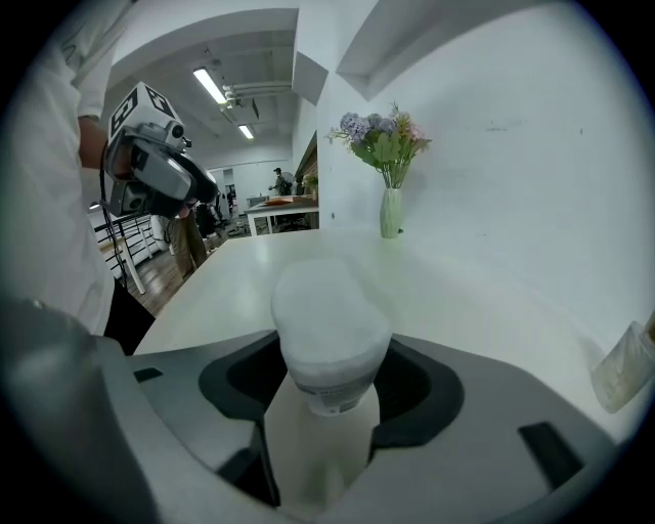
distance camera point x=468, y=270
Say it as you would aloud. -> Twenty-three centimetres
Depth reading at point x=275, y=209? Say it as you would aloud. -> One hundred twenty-seven centimetres
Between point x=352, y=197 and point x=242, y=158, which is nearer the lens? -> Point x=352, y=197
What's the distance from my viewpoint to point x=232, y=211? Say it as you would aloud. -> Four hundred nine centimetres
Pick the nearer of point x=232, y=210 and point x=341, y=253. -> Point x=341, y=253
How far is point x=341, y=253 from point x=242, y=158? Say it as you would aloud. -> Five hundred ninety-five centimetres
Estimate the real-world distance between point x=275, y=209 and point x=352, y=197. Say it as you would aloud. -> Seventy-nine centimetres
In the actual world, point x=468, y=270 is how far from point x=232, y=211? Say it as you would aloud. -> Five hundred sixteen centimetres
